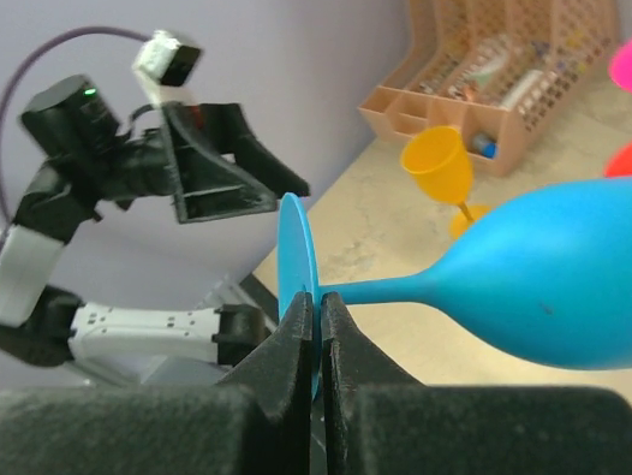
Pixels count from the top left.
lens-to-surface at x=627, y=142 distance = 659 mm.
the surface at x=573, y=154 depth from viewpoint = 698 mm.
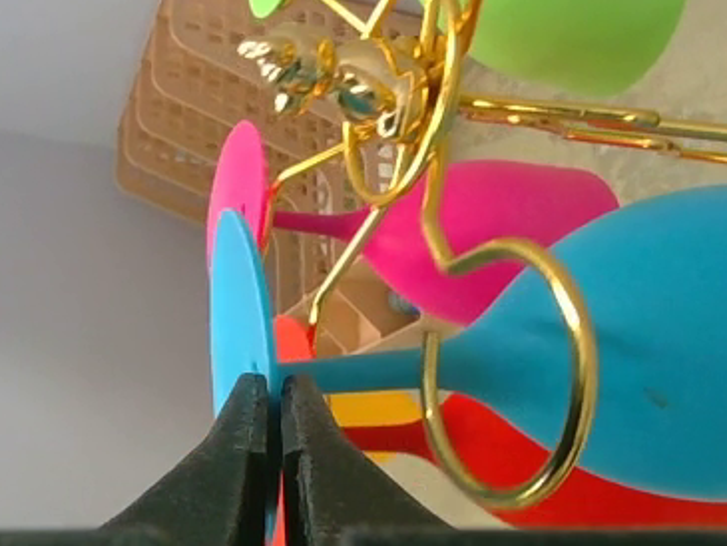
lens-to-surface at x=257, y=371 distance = 146 mm.
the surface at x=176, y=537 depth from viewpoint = 71 mm.
